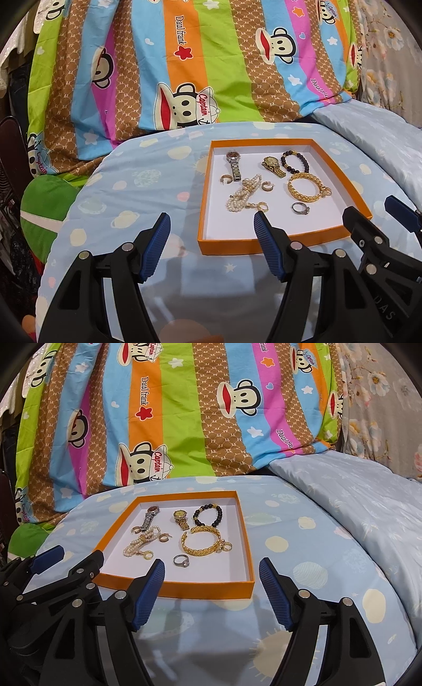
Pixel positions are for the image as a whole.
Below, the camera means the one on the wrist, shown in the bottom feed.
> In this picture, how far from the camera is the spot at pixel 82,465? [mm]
The spot at pixel 82,465 sits about 502 mm away.
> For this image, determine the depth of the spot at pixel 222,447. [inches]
Roughly 21.2 in from the viewpoint.
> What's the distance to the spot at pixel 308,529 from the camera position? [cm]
I'd estimate 24.3 cm.
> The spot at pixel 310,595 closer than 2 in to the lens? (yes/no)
No.
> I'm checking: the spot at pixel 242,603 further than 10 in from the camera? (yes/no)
No.
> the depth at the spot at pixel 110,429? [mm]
I'd say 460 mm.
